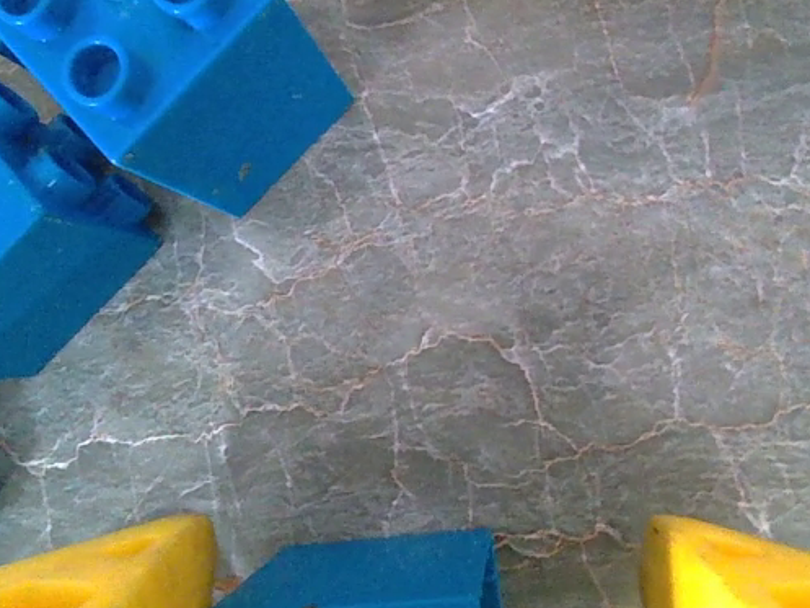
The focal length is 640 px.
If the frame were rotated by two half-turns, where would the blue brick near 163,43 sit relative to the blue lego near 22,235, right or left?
right
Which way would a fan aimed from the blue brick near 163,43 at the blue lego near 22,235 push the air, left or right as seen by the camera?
left
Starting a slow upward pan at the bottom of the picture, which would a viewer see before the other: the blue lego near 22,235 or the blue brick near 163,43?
the blue lego
